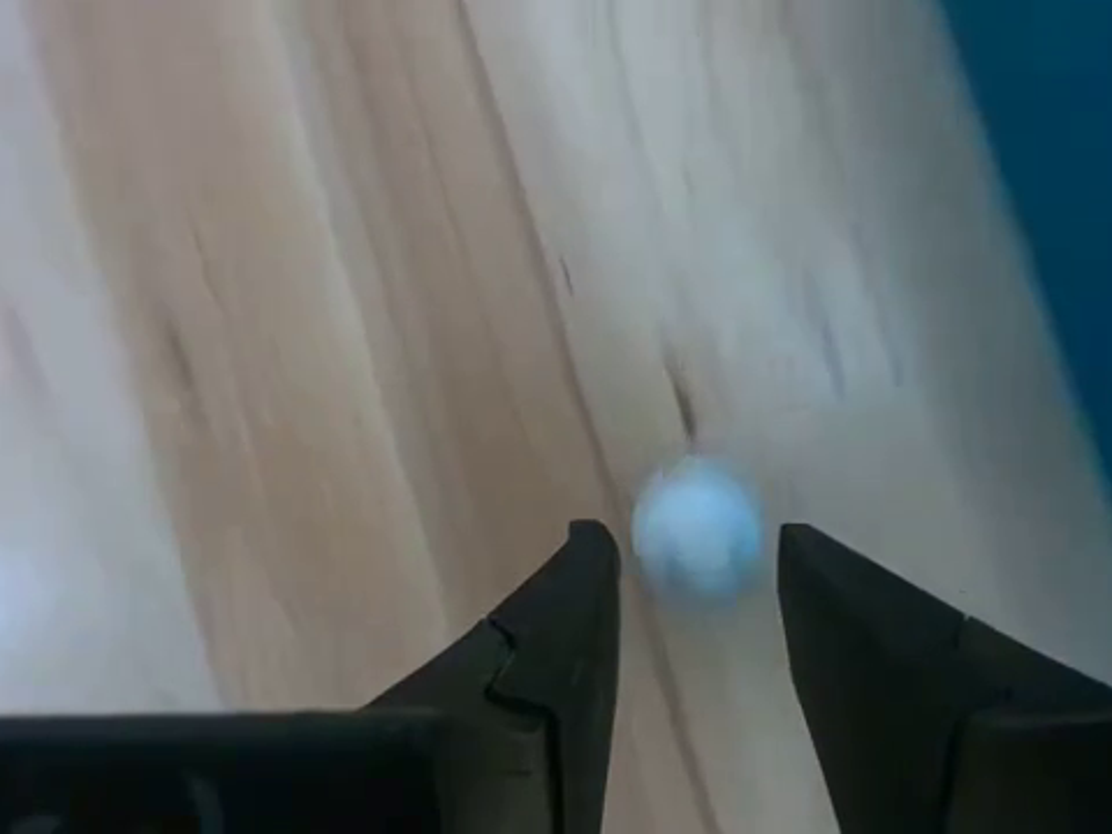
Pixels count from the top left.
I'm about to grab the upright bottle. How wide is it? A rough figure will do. About 21 millimeters, judging by the image.
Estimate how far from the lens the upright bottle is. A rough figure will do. The depth is 123 millimeters.
